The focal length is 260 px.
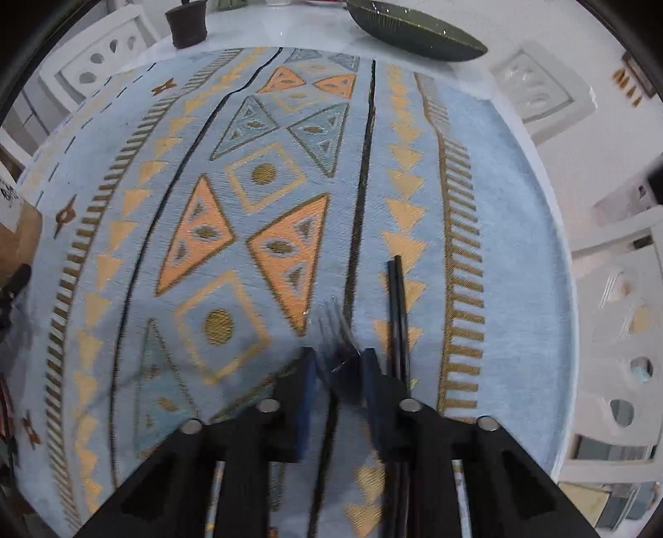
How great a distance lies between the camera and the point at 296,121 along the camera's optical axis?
16.9 centimetres

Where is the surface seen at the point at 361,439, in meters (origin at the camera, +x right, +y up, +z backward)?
(0.015, -0.077, -0.118)

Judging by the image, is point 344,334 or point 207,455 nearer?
point 207,455

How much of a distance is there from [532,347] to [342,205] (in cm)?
16.9

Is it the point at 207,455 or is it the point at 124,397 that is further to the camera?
the point at 124,397

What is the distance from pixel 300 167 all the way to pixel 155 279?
118 millimetres

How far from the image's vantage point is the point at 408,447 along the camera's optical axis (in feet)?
0.218

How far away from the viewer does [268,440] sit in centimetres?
6.8

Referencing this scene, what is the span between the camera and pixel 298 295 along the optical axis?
135mm

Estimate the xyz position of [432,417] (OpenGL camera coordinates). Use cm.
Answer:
(3.2, -4.0, -7.1)

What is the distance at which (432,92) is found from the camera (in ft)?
0.752

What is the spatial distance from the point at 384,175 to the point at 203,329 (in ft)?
0.497

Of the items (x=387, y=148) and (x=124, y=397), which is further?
(x=387, y=148)

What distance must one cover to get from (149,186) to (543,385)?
330mm

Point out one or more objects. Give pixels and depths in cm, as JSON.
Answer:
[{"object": "blurred silver metal fork", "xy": [336, 331], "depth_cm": 13.1}, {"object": "black chopsticks", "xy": [396, 298], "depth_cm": 13.9}]

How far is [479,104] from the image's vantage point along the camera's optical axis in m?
0.243

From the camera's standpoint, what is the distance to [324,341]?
0.425ft

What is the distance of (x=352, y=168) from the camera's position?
6.35 inches
